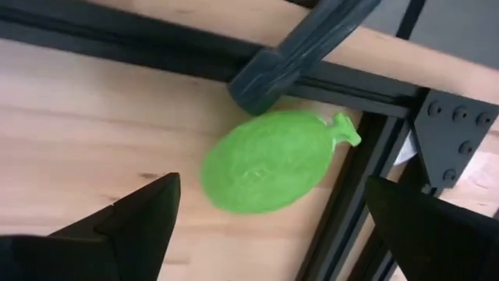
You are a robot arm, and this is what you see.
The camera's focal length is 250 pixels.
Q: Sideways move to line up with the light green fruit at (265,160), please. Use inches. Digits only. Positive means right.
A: -0.1
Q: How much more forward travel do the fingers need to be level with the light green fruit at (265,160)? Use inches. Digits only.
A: 0.5
